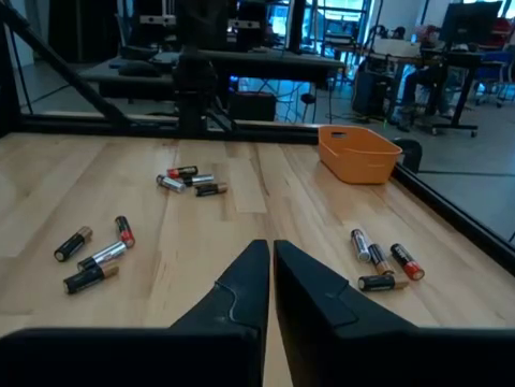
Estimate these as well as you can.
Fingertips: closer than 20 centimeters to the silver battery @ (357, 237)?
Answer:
no
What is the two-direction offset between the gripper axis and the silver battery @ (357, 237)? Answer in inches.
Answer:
5.3 to the right; 5.2 down
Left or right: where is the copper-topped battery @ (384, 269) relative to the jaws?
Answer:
right
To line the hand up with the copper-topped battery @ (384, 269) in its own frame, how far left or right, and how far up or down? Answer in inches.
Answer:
5.7 to the right; 5.5 down
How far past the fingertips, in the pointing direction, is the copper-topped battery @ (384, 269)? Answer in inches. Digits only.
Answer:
8.3
